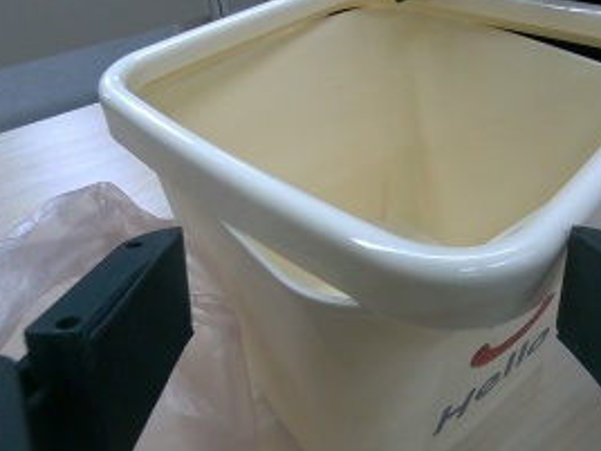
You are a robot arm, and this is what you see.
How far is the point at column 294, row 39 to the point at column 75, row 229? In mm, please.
About 142 millimetres
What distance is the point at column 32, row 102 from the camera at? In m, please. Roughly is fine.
About 2.04 metres
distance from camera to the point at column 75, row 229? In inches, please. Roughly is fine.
About 5 inches
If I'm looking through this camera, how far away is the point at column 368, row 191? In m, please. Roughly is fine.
About 0.29 metres
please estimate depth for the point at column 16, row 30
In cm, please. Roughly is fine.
About 145 centimetres
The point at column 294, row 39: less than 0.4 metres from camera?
Yes
